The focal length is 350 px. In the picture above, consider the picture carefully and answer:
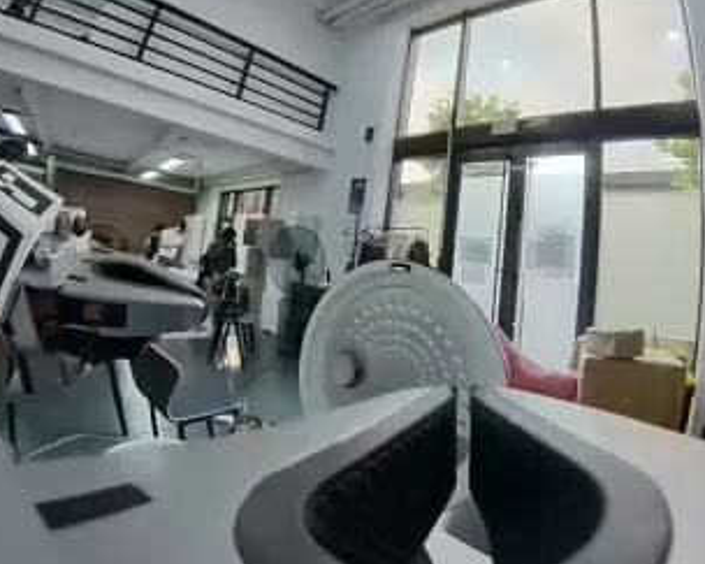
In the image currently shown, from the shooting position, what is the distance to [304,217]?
16.880 feet

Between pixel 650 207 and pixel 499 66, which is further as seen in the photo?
pixel 499 66

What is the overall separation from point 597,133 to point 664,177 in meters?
0.746

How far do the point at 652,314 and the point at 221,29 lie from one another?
5.625 m

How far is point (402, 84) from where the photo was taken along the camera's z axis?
4.207 metres

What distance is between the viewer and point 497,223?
3287mm

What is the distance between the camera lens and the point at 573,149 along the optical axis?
8.630 ft

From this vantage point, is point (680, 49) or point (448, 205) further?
point (448, 205)

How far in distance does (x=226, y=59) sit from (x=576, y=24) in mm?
4211

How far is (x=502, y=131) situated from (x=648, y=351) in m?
2.605

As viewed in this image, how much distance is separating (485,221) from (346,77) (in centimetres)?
322.0

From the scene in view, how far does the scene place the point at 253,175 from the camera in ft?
21.517

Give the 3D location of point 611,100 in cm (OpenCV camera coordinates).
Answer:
(228.4, -162.9, 231.2)

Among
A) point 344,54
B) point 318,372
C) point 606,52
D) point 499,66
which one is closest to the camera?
point 318,372

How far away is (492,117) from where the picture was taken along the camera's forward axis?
129.76 inches

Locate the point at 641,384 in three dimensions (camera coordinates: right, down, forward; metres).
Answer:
(1.356, 0.577, 1.340)

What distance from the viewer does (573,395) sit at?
5.714 ft

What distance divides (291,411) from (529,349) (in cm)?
216.0

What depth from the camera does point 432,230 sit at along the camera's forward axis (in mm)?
3897

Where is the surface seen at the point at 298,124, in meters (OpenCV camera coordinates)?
(-0.814, -2.073, 4.563)

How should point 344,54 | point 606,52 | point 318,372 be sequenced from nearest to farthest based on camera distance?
point 318,372, point 606,52, point 344,54

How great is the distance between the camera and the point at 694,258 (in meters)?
1.889

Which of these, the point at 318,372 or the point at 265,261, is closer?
the point at 318,372
